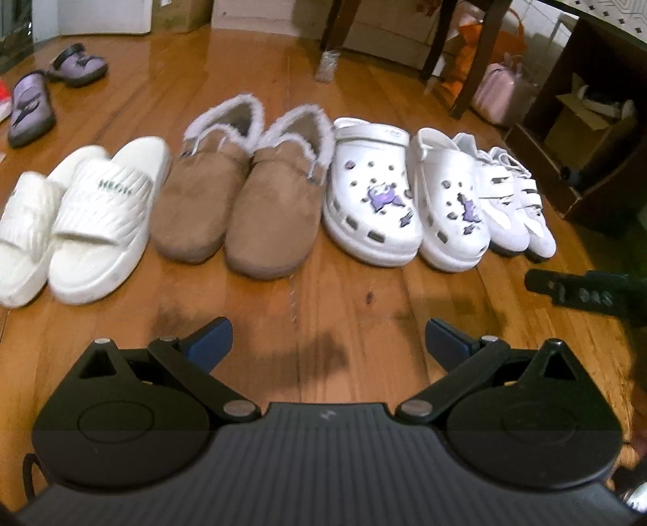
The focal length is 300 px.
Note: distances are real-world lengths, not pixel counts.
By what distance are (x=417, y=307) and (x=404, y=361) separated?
0.073m

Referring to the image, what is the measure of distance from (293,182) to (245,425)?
0.287 m

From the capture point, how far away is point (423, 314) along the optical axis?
0.338 m

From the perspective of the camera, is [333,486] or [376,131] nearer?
[333,486]

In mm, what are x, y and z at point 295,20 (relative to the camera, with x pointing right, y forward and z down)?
(-121, 888, -870)

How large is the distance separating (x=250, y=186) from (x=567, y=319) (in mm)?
558

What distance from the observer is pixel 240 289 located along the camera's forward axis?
29.6cm

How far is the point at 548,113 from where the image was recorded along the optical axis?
690 mm

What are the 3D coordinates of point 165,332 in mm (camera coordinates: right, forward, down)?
(-150, 244, 75)

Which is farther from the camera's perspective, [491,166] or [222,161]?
[491,166]

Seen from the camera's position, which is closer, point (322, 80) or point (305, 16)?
point (322, 80)

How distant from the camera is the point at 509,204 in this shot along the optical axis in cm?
44.8

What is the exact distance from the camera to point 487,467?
0.038 m

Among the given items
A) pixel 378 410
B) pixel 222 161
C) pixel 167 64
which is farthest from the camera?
pixel 167 64

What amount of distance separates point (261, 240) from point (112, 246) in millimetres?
157

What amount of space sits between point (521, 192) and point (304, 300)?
1.450ft

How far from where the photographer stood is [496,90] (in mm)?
780

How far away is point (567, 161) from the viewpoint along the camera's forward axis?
25.82 inches

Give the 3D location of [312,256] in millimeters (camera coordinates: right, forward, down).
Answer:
(-17, 345, 6)

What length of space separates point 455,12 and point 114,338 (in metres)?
1.293

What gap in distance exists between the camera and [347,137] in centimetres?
36.7

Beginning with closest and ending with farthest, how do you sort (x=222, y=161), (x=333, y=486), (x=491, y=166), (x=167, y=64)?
(x=333, y=486)
(x=222, y=161)
(x=491, y=166)
(x=167, y=64)

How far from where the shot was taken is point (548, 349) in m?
0.073
